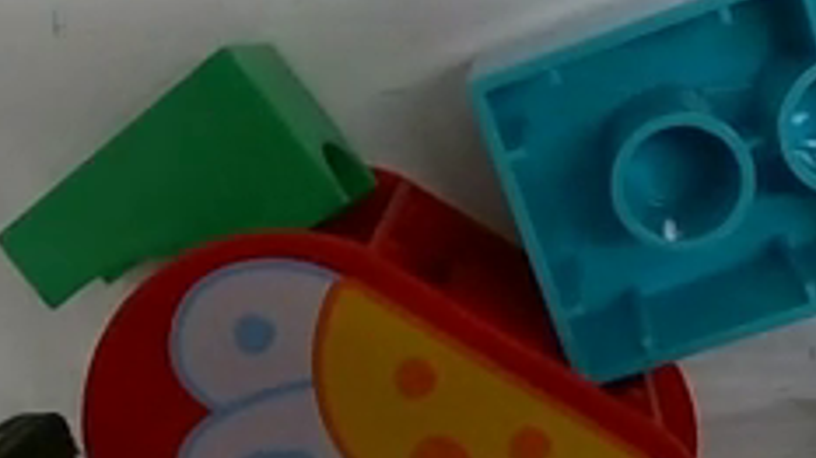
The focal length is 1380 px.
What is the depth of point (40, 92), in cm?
14.9
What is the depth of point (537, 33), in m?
0.14
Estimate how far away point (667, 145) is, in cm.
12.8
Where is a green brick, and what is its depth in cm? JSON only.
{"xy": [232, 152], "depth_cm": 13.5}
